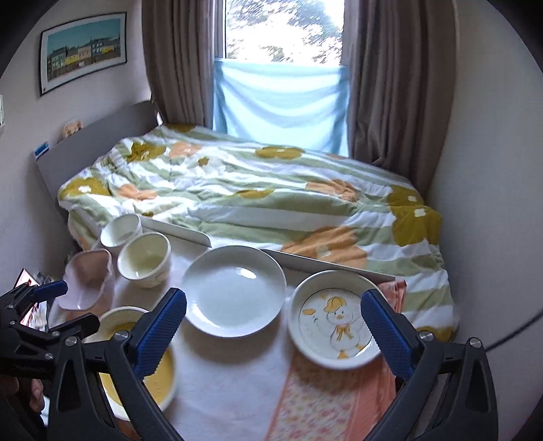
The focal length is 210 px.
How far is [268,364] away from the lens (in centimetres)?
26.0

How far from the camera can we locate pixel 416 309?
0.467 metres

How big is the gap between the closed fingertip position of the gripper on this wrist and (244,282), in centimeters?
24.9

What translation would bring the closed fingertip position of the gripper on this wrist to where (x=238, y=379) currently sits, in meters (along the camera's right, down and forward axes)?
(-0.050, 0.176, 0.112)

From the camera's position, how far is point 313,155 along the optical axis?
3.652 feet

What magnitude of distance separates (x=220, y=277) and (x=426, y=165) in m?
1.274

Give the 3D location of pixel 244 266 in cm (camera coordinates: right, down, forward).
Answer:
(-5.2, 6.6, 38.7)

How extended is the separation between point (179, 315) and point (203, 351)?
8.96 inches

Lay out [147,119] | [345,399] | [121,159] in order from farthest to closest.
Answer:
[147,119] → [121,159] → [345,399]

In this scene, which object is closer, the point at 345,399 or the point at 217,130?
the point at 345,399

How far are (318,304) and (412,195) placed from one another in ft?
2.851

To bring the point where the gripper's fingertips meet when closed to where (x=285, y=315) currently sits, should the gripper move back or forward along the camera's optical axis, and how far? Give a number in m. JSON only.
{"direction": "forward", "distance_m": 0.192}

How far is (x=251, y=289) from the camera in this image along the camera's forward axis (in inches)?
14.00

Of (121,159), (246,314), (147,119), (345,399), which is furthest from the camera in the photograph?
(147,119)

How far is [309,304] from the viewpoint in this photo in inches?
13.12

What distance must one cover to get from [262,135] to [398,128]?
969 mm

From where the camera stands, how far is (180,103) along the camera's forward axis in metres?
1.284

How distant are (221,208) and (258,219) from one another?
0.472 feet

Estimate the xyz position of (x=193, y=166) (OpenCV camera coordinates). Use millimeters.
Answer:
(-429, -356, 1043)

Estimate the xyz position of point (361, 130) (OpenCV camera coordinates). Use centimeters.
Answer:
(56.2, -63.8, 112.2)

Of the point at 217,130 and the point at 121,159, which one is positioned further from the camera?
the point at 217,130

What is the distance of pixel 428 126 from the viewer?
815mm

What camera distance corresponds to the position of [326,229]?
2.338 ft

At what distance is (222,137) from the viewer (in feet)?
4.544

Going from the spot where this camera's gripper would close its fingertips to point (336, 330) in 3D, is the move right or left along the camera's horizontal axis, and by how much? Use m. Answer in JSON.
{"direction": "right", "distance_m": 0.101}

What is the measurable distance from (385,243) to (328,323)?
0.466m
